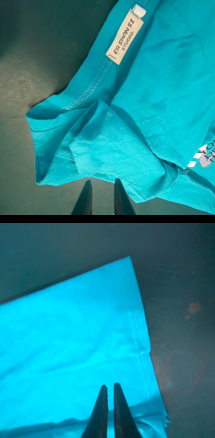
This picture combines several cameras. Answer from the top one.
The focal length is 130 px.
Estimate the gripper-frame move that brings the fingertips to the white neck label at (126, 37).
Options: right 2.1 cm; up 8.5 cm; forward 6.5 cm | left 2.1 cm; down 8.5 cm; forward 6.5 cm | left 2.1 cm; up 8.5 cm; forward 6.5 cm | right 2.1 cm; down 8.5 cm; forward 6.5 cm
right 2.1 cm; up 8.5 cm; forward 6.5 cm

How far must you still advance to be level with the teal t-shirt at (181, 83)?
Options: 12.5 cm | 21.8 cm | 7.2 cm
7.2 cm

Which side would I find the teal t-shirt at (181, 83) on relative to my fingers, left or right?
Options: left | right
right

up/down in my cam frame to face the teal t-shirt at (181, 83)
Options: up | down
up

